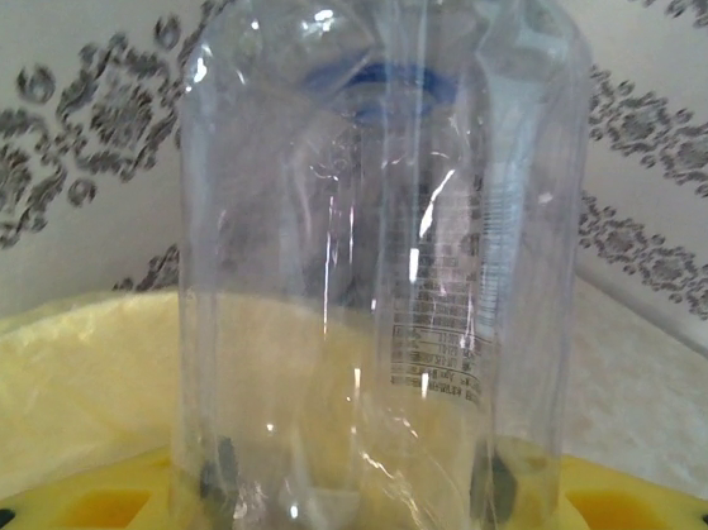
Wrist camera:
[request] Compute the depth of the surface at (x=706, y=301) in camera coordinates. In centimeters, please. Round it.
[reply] Around 57 cm.
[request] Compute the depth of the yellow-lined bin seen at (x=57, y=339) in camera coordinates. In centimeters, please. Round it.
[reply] Around 21 cm.
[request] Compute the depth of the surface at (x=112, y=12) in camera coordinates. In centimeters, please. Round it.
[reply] Around 19 cm.
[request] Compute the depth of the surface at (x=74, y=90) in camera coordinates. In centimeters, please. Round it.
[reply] Around 20 cm.
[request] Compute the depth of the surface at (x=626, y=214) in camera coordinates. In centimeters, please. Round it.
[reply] Around 57 cm.
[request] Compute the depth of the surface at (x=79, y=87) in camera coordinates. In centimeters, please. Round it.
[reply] Around 20 cm.
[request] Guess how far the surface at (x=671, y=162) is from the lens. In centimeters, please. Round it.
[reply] Estimated at 51 cm.
